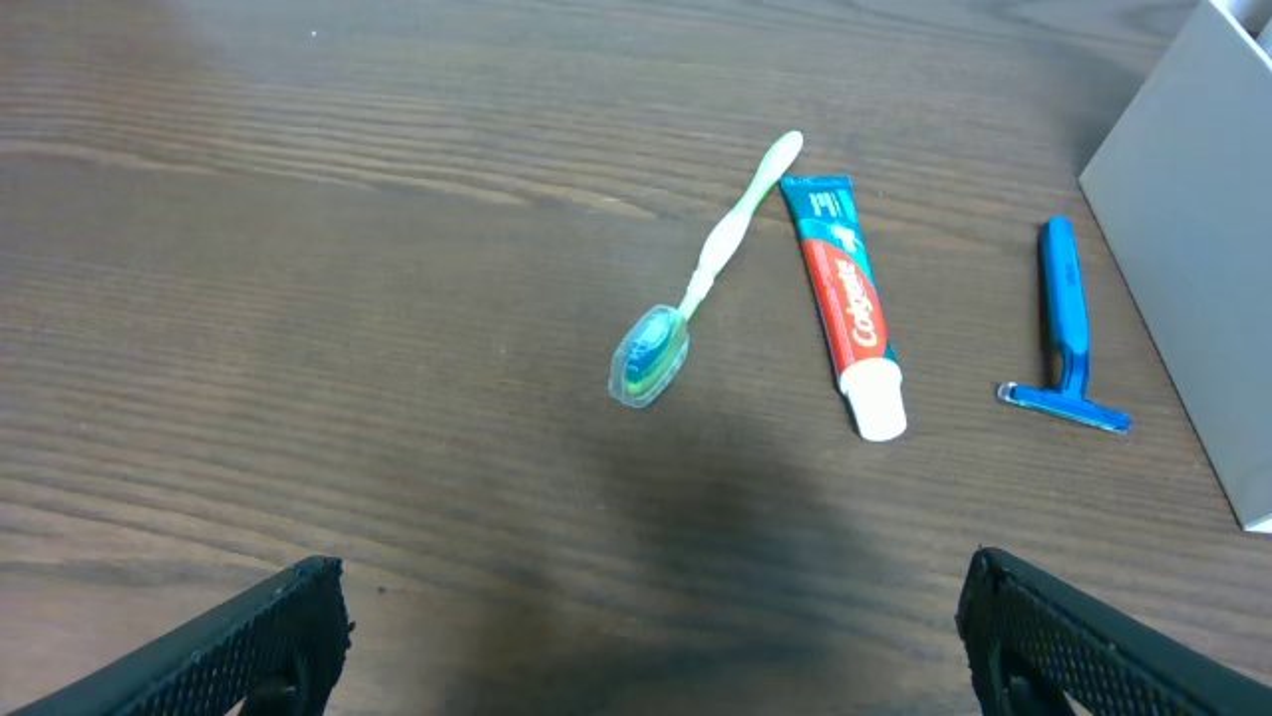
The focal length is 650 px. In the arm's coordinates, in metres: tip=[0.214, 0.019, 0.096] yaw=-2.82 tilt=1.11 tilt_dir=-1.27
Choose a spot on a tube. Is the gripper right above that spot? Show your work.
Tube: pixel (819, 195)
Where the gripper would land: (621, 712)
Gap right in the picture ≈ 0.087 m
Gap up in the picture ≈ 0.213 m
Picture right, in the arm's axes = (cos(yaw), sin(yaw)) = (cos(-2.82), sin(-2.82)) = (-0.949, -0.316)
Picture up, in the arm's axes = (-sin(yaw), cos(yaw)) = (0.316, -0.949)
Move = gap right × picture right + gap up × picture up = 0.087 × (-0.949, -0.316) + 0.213 × (0.316, -0.949) = (-0.015, -0.230) m
New position = tip + move = (0.214, 0.019) + (-0.015, -0.230) = (0.199, -0.211) m
Length of the move = √((-0.015)² + (-0.230)²) = 0.230 m
Lined up (within 0.02 m)? 0.230 ≥ 0.02, so no
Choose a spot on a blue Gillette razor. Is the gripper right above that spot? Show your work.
Blue Gillette razor: pixel (1062, 400)
Where the gripper would land: (621, 712)
Gap right in the picture ≈ 0.158 m
Gap up in the picture ≈ 0.100 m
Picture right, in the arm's axes = (cos(yaw), sin(yaw)) = (cos(-2.82), sin(-2.82)) = (-0.949, -0.316)
Picture up, in the arm's axes = (-sin(yaw), cos(yaw)) = (0.316, -0.949)
Move = gap right × picture right + gap up × picture up = 0.158 × (-0.949, -0.316) + 0.100 × (0.316, -0.949) = (-0.118, -0.145) m
New position = tip + move = (0.214, 0.019) + (-0.118, -0.145) = (0.096, -0.126) m
Length of the move = √((-0.118)² + (-0.145)²) = 0.187 m
Lined up (within 0.02 m)? 0.187 ≥ 0.02, so no
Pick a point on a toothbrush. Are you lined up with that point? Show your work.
Toothbrush: pixel (650, 355)
Where the gripper would land: (621, 712)
Gap right in the picture ≈ 0.007 m
Gap up in the picture ≈ 0.113 m
Picture right, in the arm's axes = (cos(yaw), sin(yaw)) = (cos(-2.82), sin(-2.82)) = (-0.949, -0.316)
Picture up, in the arm's axes = (-sin(yaw), cos(yaw)) = (0.316, -0.949)
Move = gap right × picture right + gap up × picture up = 0.007 × (-0.949, -0.316) + 0.113 × (0.316, -0.949) = (0.029, -0.109) m
New position = tip + move = (0.214, 0.019) + (0.029, -0.109) = (0.243, -0.090) m
Length of the move = √(0.029² + (-0.109)²) = 0.113 m
Lined up (within 0.02 m)? 0.113 ≥ 0.02, so no
